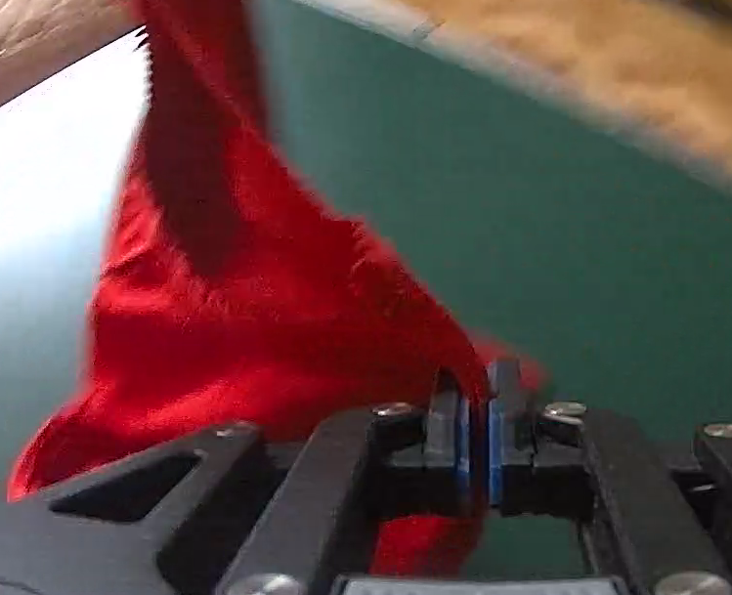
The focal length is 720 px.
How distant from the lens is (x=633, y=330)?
1.478ft

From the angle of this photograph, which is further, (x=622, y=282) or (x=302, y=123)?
(x=302, y=123)

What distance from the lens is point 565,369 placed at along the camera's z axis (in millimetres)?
433

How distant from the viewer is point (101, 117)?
0.579 meters

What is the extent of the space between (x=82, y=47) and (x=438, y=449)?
970 millimetres

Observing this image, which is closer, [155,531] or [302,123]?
[155,531]

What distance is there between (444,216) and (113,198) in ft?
0.804

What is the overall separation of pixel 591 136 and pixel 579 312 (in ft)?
0.627

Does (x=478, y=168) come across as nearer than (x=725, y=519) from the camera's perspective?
No

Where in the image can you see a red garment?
[241,286]

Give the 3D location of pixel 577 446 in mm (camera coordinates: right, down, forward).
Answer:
(28, 21, 96)

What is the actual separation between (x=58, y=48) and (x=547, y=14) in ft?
2.104

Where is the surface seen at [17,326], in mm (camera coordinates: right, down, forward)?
(-232, 25, 442)

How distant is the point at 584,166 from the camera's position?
0.550 meters

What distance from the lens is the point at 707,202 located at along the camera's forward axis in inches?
20.88

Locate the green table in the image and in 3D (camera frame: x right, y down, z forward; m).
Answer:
[623,237], at (0.186, -0.042, 0.503)

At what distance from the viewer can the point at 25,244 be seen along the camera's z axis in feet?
1.591

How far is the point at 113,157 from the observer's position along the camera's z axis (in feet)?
1.790

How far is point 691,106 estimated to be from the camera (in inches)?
25.20
